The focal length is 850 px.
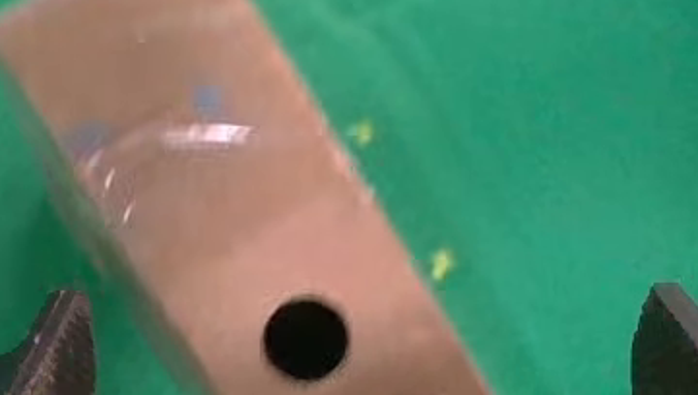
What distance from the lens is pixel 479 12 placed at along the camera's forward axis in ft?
1.68

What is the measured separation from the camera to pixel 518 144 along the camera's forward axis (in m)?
0.51

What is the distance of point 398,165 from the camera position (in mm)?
482

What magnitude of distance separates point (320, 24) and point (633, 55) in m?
0.20

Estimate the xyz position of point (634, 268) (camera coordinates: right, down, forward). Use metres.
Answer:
(0.176, 0.045, 0.528)

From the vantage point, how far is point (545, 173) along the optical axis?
514 mm

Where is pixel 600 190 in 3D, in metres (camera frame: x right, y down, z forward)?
(0.152, -0.003, 0.524)

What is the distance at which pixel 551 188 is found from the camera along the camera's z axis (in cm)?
51.4

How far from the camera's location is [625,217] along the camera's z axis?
0.53 m

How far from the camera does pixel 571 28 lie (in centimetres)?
53.1

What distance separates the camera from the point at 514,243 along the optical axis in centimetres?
50.0

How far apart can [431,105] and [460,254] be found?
8.7 centimetres
